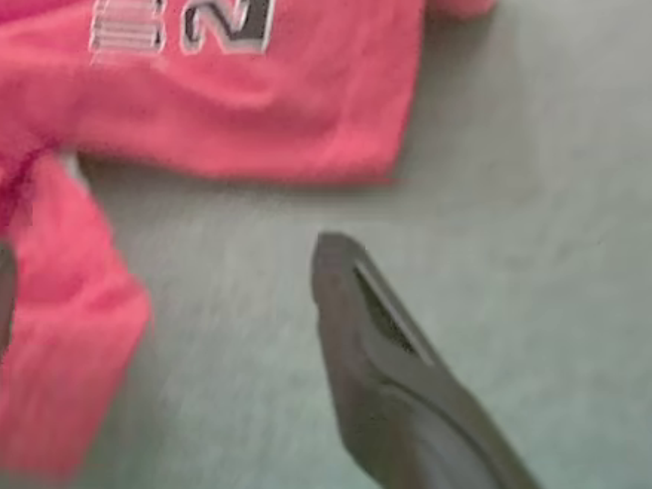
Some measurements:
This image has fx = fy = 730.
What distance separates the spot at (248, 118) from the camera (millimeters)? ~196 millimeters.
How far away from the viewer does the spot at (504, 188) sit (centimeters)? ~20.3 centimeters.
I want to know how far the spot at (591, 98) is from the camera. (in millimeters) ~229 millimeters.
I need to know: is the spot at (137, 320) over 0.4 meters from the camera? No.
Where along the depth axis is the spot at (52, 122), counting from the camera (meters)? ~0.187 meters.
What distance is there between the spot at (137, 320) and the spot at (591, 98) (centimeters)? ~15.2 centimeters.
